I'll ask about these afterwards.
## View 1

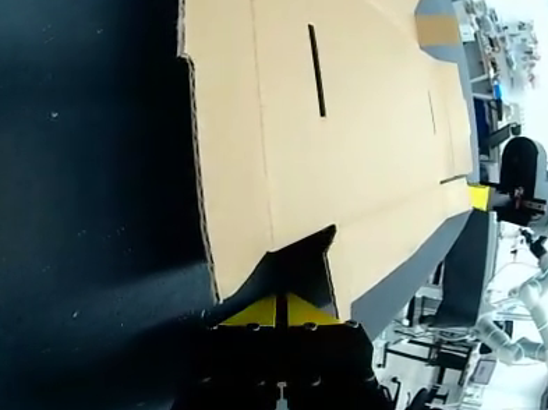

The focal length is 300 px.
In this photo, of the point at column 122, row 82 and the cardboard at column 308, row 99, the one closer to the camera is the point at column 122, row 82.
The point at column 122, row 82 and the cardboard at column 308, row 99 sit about 7cm from each other.
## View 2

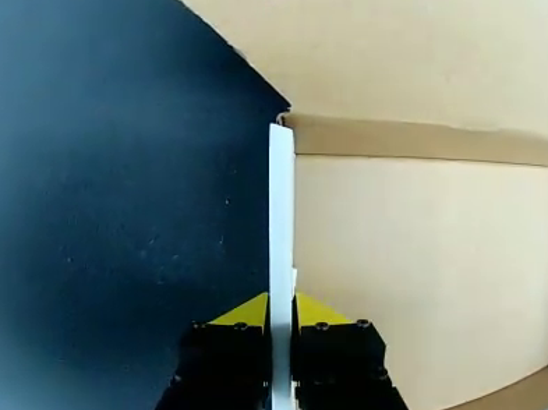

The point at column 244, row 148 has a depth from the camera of 12cm.
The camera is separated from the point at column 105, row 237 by 12cm.
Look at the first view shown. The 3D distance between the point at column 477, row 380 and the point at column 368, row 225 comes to 663cm.
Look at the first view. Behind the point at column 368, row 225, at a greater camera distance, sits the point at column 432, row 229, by 7cm.
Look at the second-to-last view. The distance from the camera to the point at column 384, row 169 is 16cm.
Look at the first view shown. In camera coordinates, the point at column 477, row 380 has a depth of 406cm.
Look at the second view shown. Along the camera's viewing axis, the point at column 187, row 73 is 12cm out.
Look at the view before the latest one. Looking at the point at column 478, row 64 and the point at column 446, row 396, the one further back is the point at column 478, row 64.
